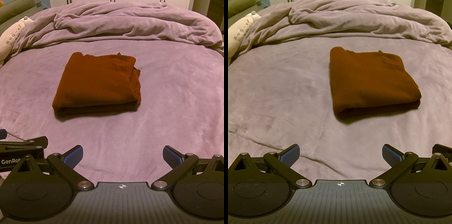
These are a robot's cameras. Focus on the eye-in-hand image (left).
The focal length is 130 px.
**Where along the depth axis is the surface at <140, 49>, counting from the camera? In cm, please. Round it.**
52cm

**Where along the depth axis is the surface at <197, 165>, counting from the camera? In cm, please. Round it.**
7cm

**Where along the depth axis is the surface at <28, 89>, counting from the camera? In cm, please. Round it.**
42cm

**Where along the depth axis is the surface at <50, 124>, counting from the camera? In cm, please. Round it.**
32cm

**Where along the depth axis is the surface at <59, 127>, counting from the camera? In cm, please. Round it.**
31cm

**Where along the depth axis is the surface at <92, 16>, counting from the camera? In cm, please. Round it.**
61cm

